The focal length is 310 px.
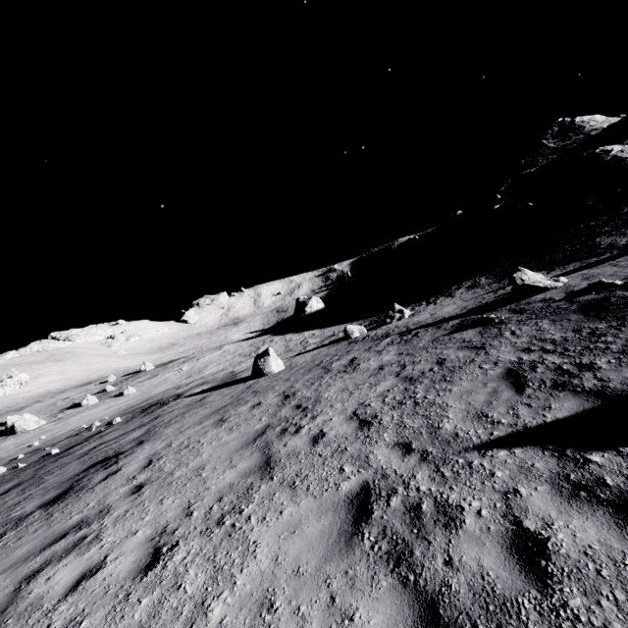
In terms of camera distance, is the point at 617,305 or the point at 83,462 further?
the point at 83,462

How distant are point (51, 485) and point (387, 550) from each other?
33.4 feet

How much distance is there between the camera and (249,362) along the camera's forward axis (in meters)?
26.7

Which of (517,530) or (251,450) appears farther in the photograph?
(251,450)

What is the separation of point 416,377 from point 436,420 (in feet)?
8.00

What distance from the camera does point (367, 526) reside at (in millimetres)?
3930

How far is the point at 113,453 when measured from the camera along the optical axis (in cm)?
1013

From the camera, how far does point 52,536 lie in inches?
235

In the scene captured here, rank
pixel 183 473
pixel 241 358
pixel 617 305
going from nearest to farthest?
pixel 183 473 < pixel 617 305 < pixel 241 358

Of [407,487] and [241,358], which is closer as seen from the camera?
[407,487]

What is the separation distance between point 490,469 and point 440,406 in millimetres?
2011

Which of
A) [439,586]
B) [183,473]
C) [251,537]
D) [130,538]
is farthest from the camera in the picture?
[183,473]

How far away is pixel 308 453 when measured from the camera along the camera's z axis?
19.9ft

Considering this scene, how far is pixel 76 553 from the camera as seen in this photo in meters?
5.20

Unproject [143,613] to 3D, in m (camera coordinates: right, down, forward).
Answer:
(-1.99, 3.50, 3.67)

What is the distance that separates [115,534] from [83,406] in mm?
27529

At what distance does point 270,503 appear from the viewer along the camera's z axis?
493cm

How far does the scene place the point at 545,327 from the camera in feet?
26.8

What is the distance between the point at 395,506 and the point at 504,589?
146 centimetres

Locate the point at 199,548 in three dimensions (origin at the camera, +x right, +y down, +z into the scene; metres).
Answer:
(-1.63, 3.33, 4.47)

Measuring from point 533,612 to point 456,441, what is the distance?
8.14 ft

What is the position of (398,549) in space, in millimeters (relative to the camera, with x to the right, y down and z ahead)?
(946, 2618, 3498)

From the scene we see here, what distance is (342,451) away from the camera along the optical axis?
5719 mm
